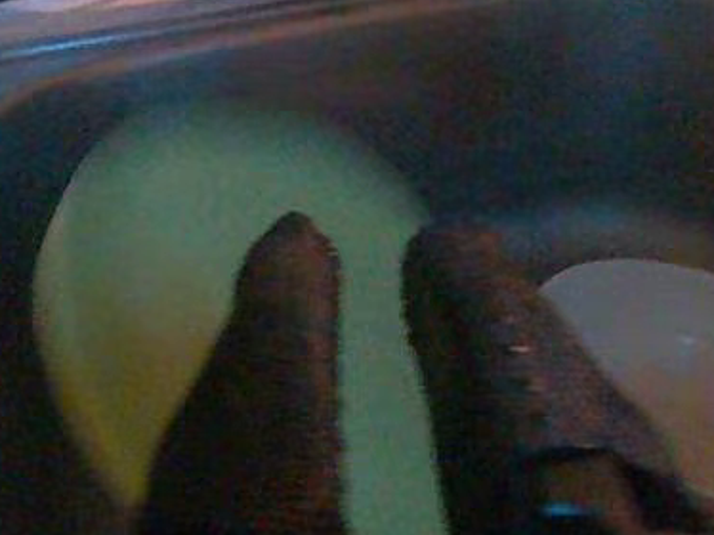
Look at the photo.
Say how far the surface at [630, 276] is from the surface at [321, 69].
1. 7.4 cm
2. 12.3 cm
3. 34.2 cm
4. 20.5 cm
4. 20.5 cm

Say whether the surface at [254, 425] is located less than 8 cm from the camera that shot this.
1. Yes
2. No
1. Yes

Does the camera see the surface at [630, 276] at a greater distance than the surface at [503, 300]?
1. No
2. Yes
2. Yes

Which object lies further away from the lens, the surface at [630, 404] or the surface at [321, 69]?
1. the surface at [630, 404]
2. the surface at [321, 69]
2. the surface at [321, 69]

how far away is the surface at [254, 425] from the surface at [503, 300]
1. 1.3 cm
2. 2.8 cm
2. 2.8 cm

how far away is the surface at [630, 404] from the surface at [94, 2]
1. 71.2 cm
2. 43.7 cm
2. 43.7 cm

